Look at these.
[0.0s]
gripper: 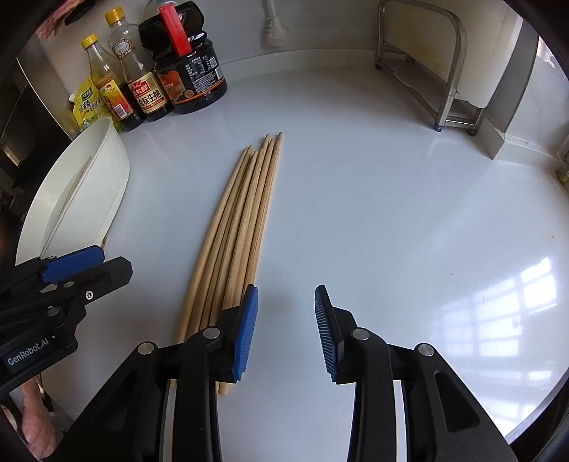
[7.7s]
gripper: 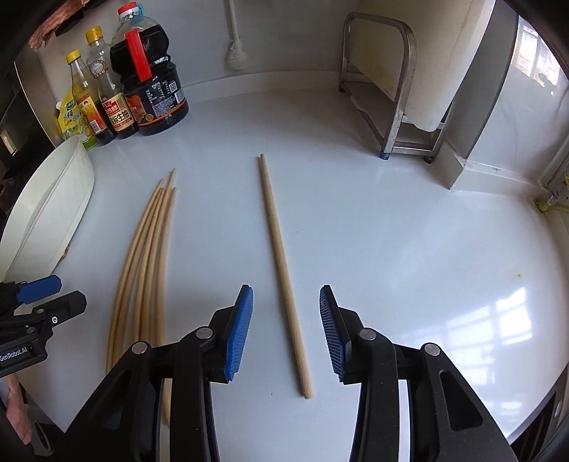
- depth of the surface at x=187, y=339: 70 millimetres
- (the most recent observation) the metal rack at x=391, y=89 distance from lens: 177 millimetres
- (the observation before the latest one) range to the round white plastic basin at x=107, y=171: 175 millimetres
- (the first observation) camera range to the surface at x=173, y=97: 259 millimetres
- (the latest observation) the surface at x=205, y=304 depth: 160 millimetres
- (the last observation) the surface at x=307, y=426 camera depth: 113 millimetres
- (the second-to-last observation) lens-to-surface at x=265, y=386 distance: 126 millimetres
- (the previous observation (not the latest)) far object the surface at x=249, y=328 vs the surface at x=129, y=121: the surface at x=129, y=121
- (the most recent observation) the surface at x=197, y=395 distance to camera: 48 millimetres
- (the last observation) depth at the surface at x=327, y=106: 298 millimetres
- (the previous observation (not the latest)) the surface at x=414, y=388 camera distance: 53 millimetres
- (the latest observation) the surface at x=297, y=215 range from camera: 196 millimetres
